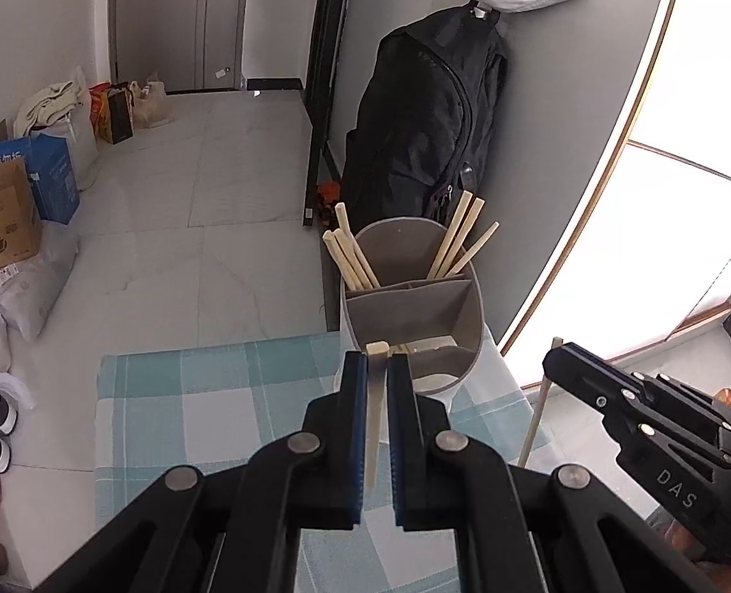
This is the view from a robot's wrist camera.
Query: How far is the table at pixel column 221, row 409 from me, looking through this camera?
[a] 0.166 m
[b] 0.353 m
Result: [b] 0.353 m
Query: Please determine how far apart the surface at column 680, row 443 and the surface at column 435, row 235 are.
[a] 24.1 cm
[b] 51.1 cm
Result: [a] 24.1 cm
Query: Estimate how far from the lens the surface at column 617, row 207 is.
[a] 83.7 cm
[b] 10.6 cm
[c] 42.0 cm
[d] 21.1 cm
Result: [c] 42.0 cm
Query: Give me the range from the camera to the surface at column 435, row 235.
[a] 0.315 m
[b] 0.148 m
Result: [a] 0.315 m
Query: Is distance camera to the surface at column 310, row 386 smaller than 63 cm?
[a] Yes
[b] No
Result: [a] Yes
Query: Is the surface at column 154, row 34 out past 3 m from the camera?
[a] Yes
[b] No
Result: [b] No
